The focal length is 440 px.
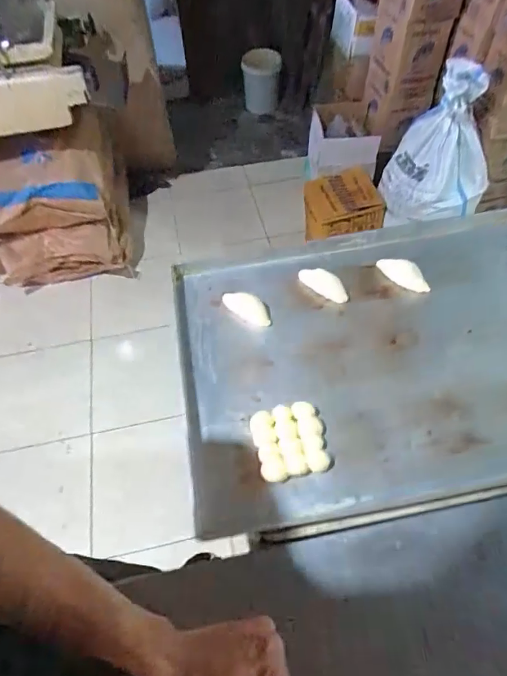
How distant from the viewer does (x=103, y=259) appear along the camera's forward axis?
190.5 cm

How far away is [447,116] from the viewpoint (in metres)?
1.49

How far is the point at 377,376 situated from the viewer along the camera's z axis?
0.64 m

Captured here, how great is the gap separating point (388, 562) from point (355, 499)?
76 mm

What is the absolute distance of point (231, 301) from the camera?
0.73 m

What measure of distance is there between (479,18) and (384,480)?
1736mm

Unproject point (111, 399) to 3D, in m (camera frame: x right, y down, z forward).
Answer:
(-0.579, 0.251, 1.810)

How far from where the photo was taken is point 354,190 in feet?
5.72

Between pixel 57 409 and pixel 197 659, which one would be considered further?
pixel 57 409

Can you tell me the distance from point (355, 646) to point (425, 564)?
0.11 metres

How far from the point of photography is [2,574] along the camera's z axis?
34.4 centimetres

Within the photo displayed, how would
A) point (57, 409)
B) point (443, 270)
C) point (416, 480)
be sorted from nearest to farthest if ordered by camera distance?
point (416, 480) < point (443, 270) < point (57, 409)

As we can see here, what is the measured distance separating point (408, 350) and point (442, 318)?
0.277ft

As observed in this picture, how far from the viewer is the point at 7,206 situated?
1.72m

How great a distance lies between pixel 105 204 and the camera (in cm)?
176.1

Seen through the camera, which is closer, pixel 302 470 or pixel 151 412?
pixel 302 470

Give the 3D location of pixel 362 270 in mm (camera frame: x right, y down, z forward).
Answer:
(189, -118, 773)

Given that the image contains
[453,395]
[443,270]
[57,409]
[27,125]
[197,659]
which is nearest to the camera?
[197,659]

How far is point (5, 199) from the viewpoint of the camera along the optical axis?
5.568 ft

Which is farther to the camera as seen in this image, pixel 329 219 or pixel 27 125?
pixel 329 219

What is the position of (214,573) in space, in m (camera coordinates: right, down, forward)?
(-0.042, 0.257, 0.485)

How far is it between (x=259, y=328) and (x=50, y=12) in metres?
1.78

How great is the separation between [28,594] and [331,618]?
0.960ft
